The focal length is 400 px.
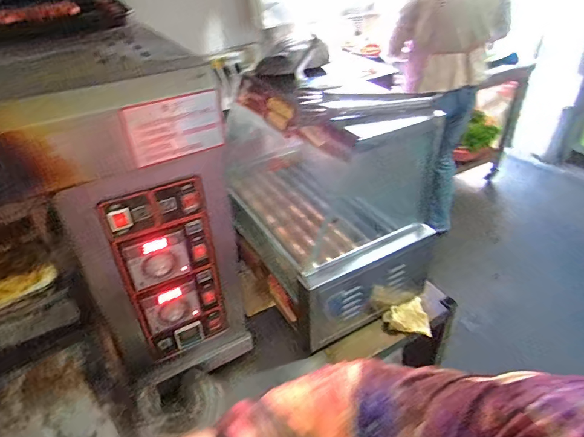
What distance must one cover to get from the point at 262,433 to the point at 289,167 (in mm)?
943

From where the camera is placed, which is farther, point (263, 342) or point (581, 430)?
point (263, 342)

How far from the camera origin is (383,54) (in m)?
2.136

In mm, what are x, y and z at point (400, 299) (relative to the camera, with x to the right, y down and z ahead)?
(275, 206, 1018)

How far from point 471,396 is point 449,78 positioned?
6.126 ft

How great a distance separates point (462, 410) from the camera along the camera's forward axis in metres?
0.271

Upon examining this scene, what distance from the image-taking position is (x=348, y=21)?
2272mm

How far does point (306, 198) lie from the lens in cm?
108.7

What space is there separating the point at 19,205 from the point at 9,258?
0.372m

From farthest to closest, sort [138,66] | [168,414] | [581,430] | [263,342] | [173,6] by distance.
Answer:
1. [173,6]
2. [263,342]
3. [168,414]
4. [138,66]
5. [581,430]

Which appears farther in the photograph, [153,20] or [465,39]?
[465,39]

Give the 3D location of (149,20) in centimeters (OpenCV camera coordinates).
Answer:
(-46.8, -64.7, 130.3)

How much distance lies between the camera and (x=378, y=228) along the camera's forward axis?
100.0 cm

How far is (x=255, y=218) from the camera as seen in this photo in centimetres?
97.4

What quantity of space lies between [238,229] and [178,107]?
1.756ft

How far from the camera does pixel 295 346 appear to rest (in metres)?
0.924

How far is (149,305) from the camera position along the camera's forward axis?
68.6 centimetres

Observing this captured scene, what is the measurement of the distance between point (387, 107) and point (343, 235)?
30.6cm

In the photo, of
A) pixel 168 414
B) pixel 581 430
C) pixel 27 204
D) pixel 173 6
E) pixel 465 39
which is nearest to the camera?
pixel 581 430

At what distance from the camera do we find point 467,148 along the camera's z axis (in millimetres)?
2590

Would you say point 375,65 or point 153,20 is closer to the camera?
point 153,20

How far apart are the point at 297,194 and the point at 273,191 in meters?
0.071

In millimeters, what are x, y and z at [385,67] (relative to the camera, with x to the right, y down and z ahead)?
(510, -823, 2179)
